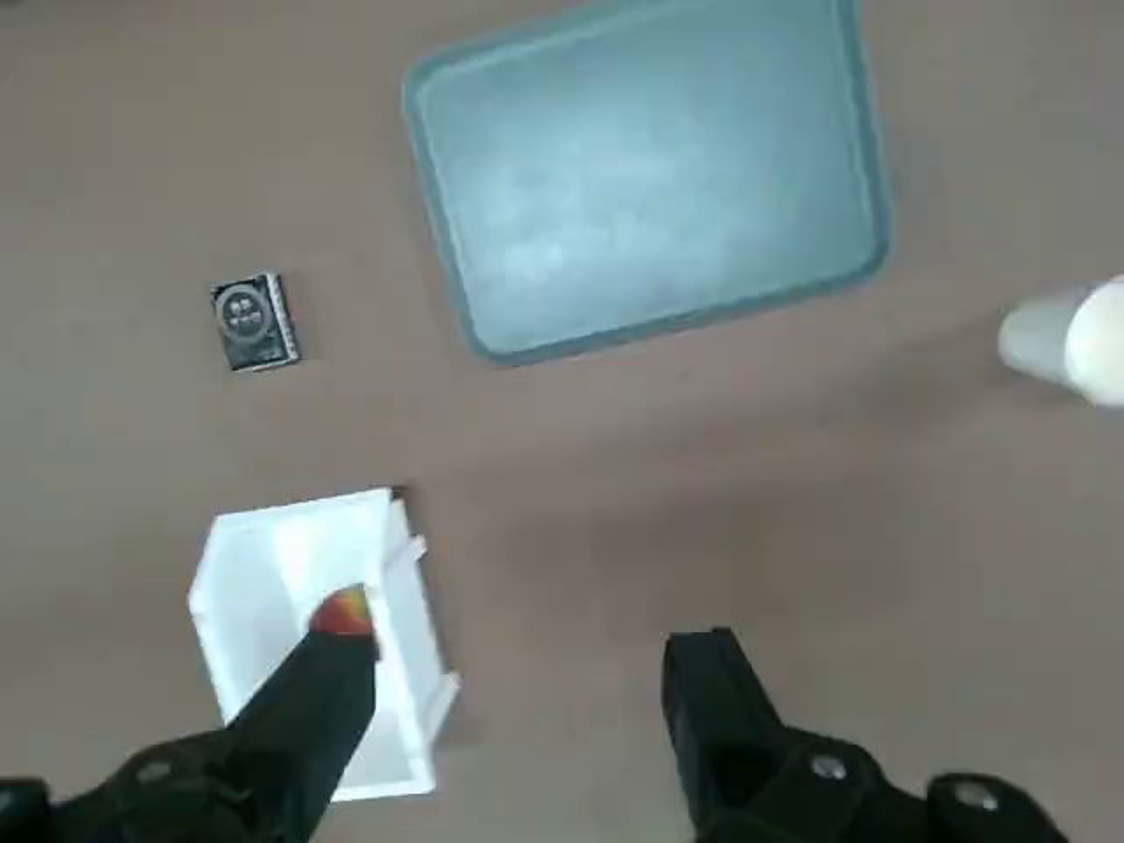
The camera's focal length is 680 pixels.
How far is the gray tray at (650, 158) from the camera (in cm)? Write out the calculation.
Actual span ≈ 35.5 cm
Edge pixels: (429, 214), (870, 110)
Apparent span = √((870 − 429)² + (214 − 110)²) = 453 px
Depth = focal length × actual span / apparent span = 680 × 35.5 / 453 = 53.3 cm
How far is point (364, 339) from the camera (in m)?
0.583
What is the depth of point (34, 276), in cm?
59.9
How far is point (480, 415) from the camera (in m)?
0.586
